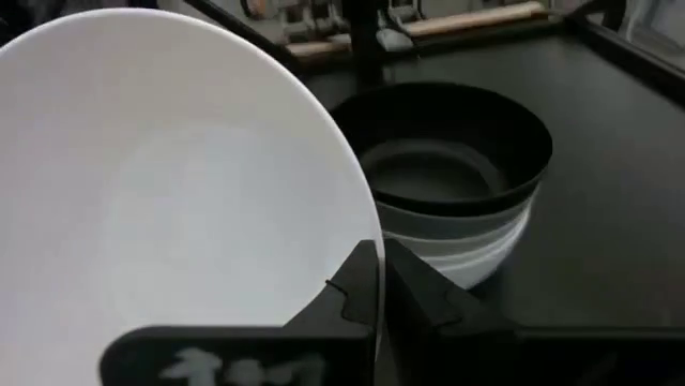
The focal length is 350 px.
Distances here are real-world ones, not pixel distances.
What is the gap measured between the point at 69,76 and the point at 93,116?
0.017 meters

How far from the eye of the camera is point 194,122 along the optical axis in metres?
0.141

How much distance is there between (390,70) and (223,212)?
0.516 m

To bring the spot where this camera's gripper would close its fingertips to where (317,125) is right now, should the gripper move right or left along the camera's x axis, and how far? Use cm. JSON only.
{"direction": "left", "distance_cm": 2.0}

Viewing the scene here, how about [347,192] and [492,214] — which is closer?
[347,192]

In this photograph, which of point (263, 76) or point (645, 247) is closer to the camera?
point (263, 76)

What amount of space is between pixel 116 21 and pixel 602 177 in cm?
40.5

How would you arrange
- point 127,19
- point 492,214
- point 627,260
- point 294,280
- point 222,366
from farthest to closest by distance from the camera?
point 627,260, point 492,214, point 294,280, point 127,19, point 222,366

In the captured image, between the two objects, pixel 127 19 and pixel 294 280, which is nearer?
pixel 127 19

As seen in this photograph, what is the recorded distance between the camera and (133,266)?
0.156 metres

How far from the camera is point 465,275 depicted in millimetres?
230

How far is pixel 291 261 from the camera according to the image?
0.143m

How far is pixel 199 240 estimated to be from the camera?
0.155 meters

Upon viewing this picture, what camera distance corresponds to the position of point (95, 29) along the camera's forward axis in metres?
0.115

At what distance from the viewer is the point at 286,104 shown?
11.9 centimetres

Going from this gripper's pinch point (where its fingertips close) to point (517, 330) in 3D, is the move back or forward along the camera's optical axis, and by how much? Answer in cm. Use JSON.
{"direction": "back", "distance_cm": 7.3}

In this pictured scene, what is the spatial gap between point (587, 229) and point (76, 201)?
364mm

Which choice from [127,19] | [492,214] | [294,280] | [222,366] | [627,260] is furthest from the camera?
[627,260]

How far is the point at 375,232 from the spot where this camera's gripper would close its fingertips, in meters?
0.010

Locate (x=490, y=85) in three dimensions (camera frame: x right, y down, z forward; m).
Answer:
(0.214, -0.160, 0.506)

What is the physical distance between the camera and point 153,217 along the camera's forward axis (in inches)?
6.12

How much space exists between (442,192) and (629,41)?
1.517 ft

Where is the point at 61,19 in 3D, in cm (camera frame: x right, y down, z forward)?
(-9.3, -5.7, 11.2)

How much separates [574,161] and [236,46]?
0.378 metres

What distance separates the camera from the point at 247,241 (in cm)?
15.0

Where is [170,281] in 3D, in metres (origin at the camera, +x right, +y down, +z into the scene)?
(-0.079, 0.039, 0.156)

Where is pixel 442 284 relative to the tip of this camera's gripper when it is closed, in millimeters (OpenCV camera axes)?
(10, 1, -36)
